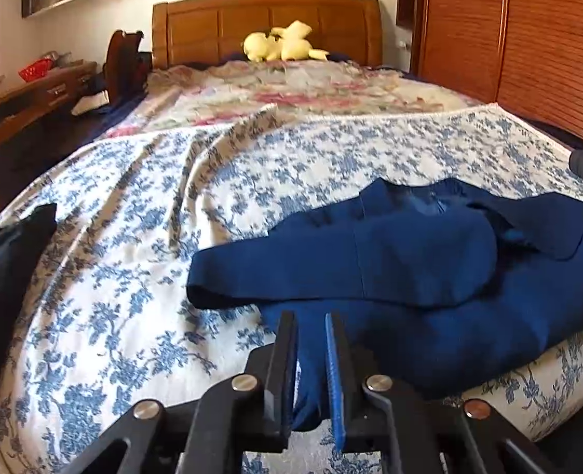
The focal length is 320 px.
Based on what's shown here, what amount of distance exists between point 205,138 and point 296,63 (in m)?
1.162

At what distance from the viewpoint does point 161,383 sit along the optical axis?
197 millimetres

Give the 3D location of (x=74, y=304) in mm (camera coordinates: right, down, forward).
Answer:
(-229, 70, 272)

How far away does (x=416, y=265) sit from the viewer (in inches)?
9.64

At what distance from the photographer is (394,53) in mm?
1938

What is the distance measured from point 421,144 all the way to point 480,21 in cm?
101.1

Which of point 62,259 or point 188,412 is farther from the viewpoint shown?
point 62,259

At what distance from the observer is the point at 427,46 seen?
1479 mm

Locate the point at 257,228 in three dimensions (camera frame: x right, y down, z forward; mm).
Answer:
(-42, -11, 397)

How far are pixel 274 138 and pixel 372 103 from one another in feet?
1.670

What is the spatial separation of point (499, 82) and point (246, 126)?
3.641ft

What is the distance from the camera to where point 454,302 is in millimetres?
224

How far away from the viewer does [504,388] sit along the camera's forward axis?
0.192 metres

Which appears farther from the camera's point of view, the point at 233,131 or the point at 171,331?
the point at 233,131

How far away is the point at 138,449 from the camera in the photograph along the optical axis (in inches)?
1.96

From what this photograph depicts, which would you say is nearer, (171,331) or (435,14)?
(171,331)

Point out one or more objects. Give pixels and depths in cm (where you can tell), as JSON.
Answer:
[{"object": "dark blue jacket", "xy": [418, 256], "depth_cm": 24.9}, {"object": "yellow plush toy", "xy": [283, 44], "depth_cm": 157.3}, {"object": "flowered bedspread", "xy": [133, 231], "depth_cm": 39.6}, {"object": "wooden wardrobe", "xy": [547, 23]}]

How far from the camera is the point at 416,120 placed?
82.4 centimetres
